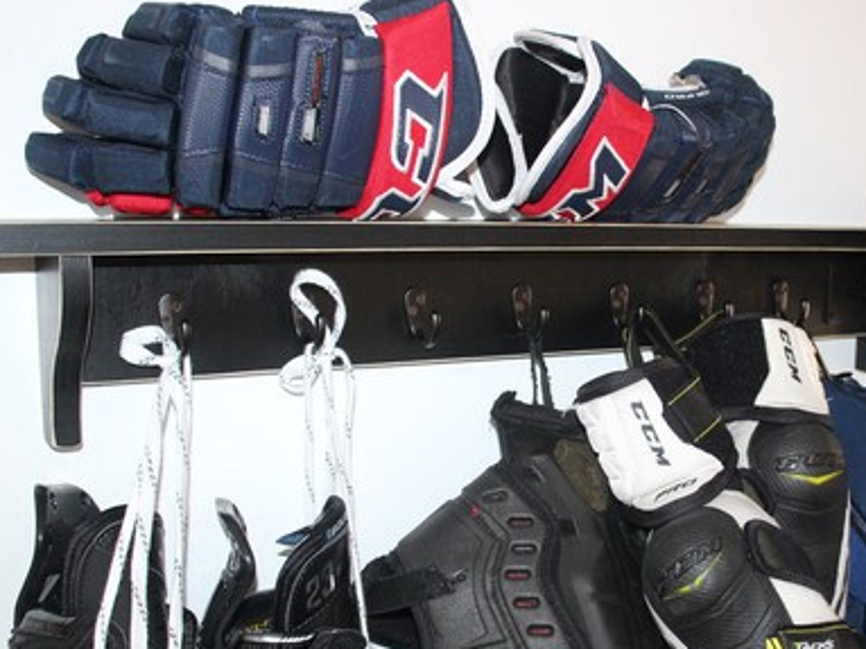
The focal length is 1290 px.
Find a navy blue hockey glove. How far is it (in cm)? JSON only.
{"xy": [267, 111], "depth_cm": 88.5}
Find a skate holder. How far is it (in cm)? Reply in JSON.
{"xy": [401, 288], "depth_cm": 108.1}
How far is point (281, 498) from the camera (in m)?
1.108
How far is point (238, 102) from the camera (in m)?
0.878
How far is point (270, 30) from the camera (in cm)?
87.6
